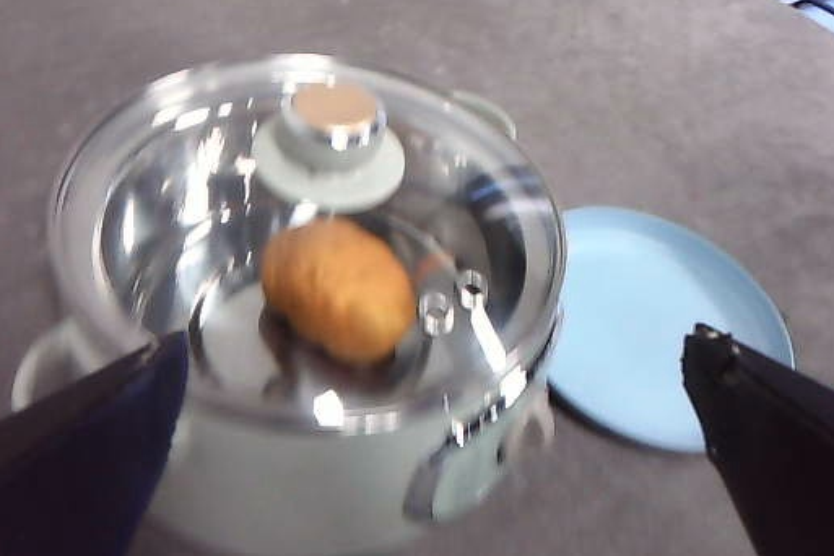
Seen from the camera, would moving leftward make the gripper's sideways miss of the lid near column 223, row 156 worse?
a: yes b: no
b: no

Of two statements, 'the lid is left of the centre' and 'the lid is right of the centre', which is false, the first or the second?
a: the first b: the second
b: the second

